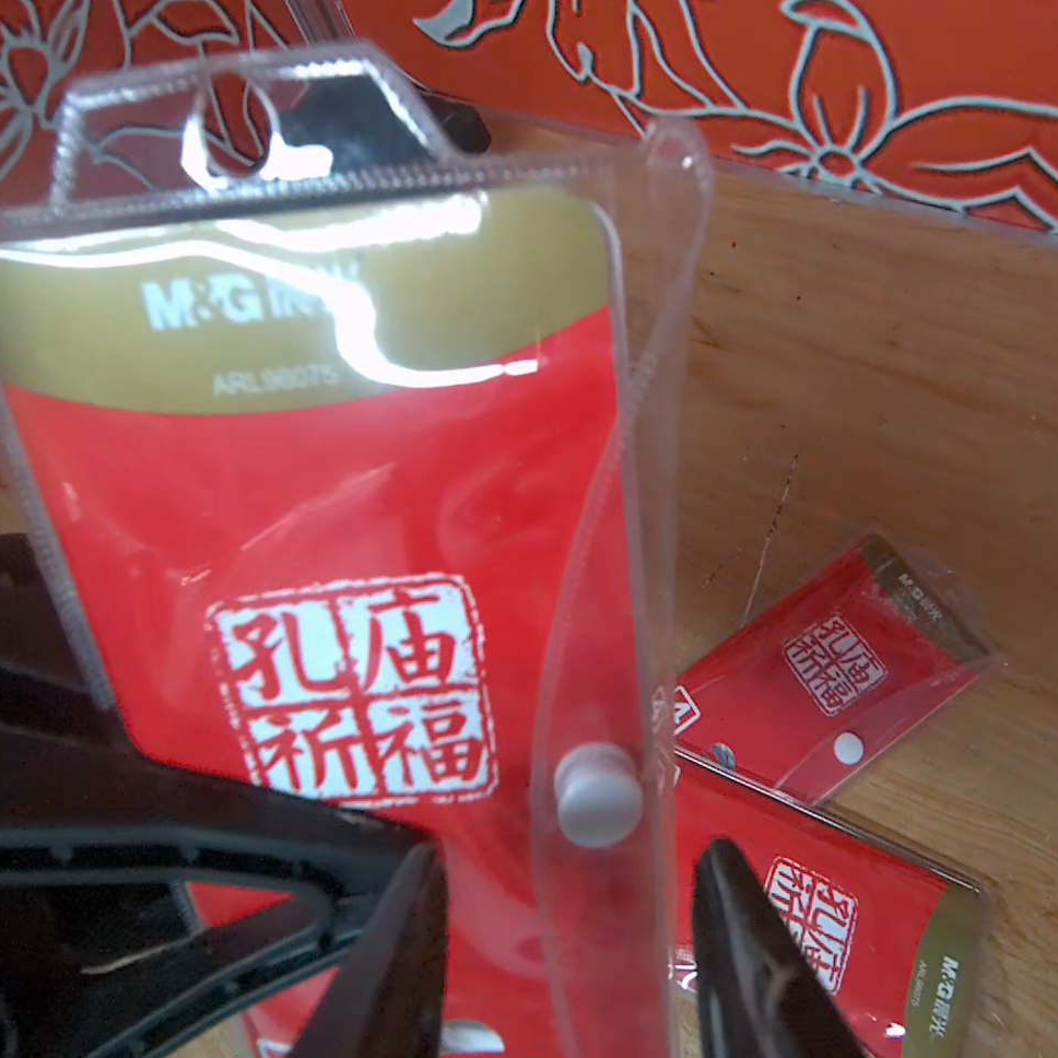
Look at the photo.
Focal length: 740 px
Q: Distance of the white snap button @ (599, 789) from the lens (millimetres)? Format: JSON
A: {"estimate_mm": 103}
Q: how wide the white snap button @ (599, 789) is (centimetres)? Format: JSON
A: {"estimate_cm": 1.2}
